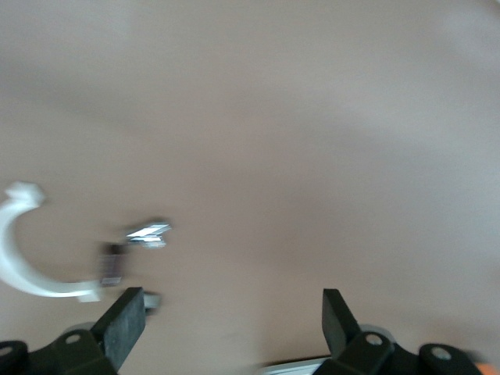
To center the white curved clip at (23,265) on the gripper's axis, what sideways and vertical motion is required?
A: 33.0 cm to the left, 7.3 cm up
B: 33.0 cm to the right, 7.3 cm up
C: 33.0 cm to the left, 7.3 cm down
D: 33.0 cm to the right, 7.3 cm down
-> C
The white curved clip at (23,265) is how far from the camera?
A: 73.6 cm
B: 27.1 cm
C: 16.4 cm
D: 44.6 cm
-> D
